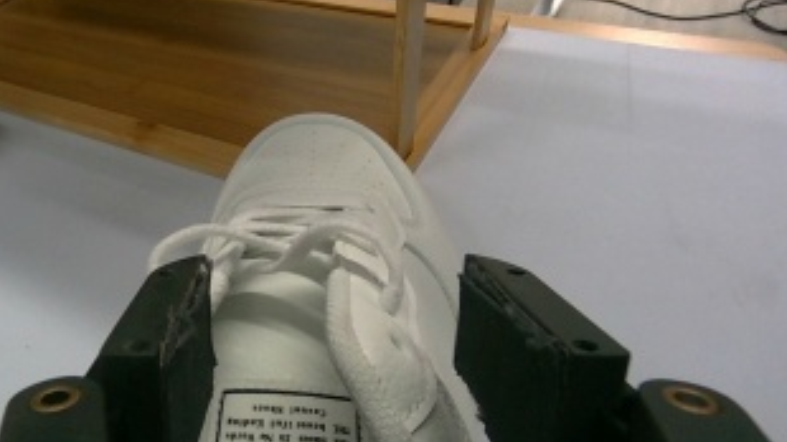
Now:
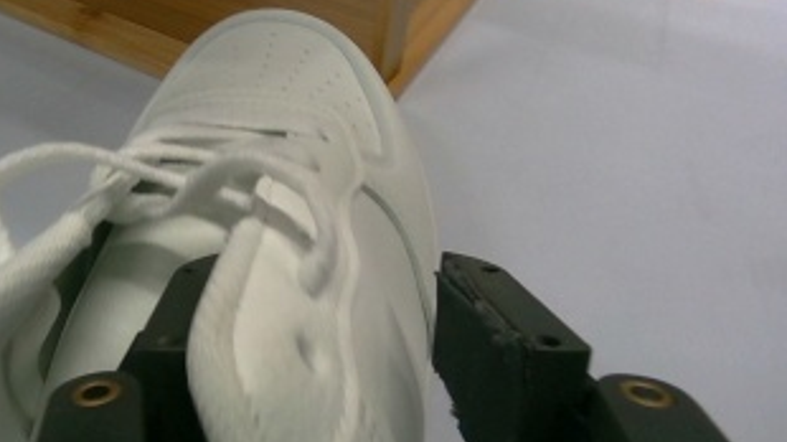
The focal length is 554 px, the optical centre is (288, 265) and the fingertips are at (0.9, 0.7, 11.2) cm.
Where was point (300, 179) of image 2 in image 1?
[362, 238]
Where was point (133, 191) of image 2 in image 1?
[241, 257]
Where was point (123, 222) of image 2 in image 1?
[237, 279]
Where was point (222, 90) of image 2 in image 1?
[283, 179]
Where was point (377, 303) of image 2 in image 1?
[429, 326]
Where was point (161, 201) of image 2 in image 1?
[267, 262]
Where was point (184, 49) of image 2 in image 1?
[239, 150]
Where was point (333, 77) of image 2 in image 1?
[367, 163]
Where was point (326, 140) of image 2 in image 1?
[372, 211]
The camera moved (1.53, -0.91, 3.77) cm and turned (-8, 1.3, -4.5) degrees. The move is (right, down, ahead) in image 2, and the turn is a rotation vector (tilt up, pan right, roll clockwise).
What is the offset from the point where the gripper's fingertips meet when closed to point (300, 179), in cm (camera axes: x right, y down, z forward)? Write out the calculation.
Match in image 1: (362, 238)
Lens distortion: small
Without the rotation = (362, 238) rotated by (8, -1.3, 4.5) degrees = (355, 165)
Disparity in x = 355 - 300 = 55 px
Pixels from centre = 355 - 288 = 67 px
Depth = (focal length * move right - pixels from centre * move ahead) / disparity = (554 * 1.53 - 67 * 3.77) / 55 = (847.62 - 252.59) / 55 = 595.03 / 55 = 10.8 cm
Right of the camera = (x - centre x) * depth / focal length = (300 - 288) * 10.8 / 554 = 0.2 cm
Down from the camera = (y - centre y) * depth / focal length = (179 - 265) * 10.8 / 554 = -1.7 cm
Offset = (right, down, depth) - fingertips = (0.2, -1.7, 10.8) - (0.9, 0.7, 11.2) = (-0.7, -2.4, -0.4) cm
Would the fingertips close on that exact spot? no
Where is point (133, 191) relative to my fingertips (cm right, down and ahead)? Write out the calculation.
Match in image 1: (241, 257)
Lens distortion: small
Without the rotation = (241, 257) rotated by (8, -1.3, 4.5) degrees = (231, 175)
Disparity in x = 231 - 133 = 98 px
Pixels from centre = 231 - 288 = -57 px
Depth = (focal length * move right - pixels from centre * move ahead) / disparity = (554 * 1.53 - (-57) * 3.77) / 98 = (847.62 - (-214.89)) / 98 = 1062.51 / 98 = 10.8 cm
Right of the camera = (x - centre x) * depth / focal length = (133 - 288) * 10.8 / 554 = -3.0 cm
Down from the camera = (y - centre y) * depth / focal length = (191 - 265) * 10.8 / 554 = -1.4 cm
Offset = (right, down, depth) - fingertips = (-3.0, -1.4, 10.8) - (0.9, 0.7, 11.2) = (-3.9, -2.1, -0.4) cm
Would the fingertips close on that exact spot? no
